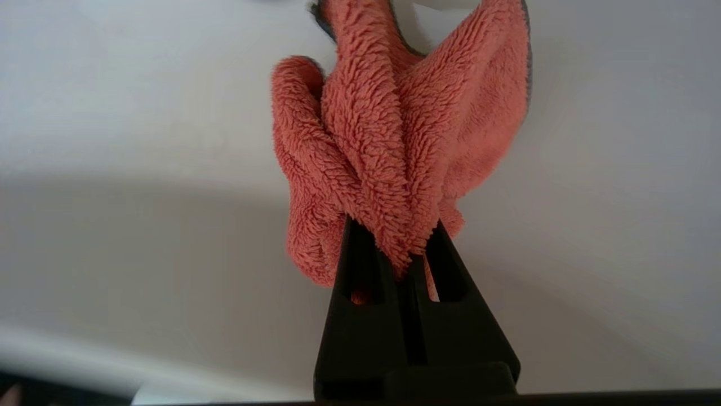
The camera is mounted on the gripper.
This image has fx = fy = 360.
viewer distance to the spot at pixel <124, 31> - 218 mm
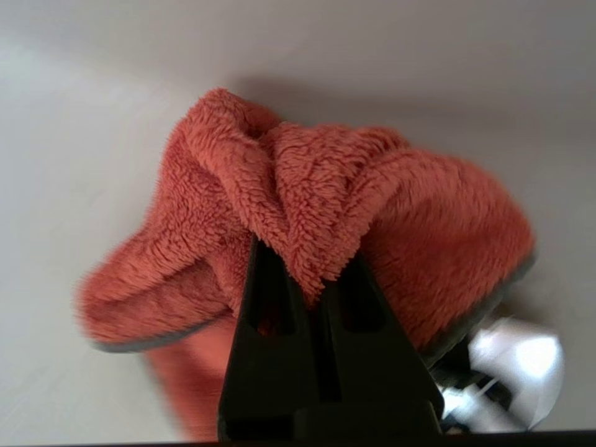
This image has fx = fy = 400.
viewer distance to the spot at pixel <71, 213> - 167 mm
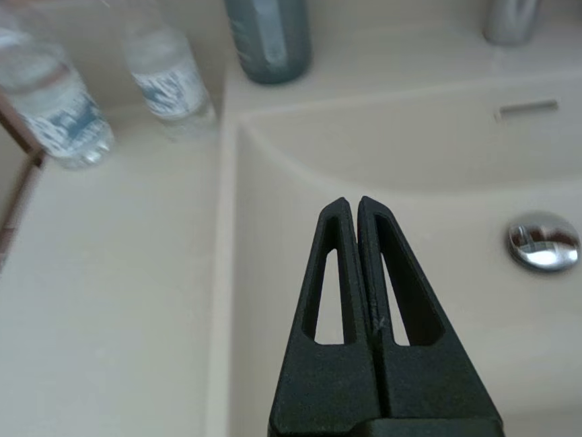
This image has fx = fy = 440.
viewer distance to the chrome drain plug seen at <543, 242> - 418 mm
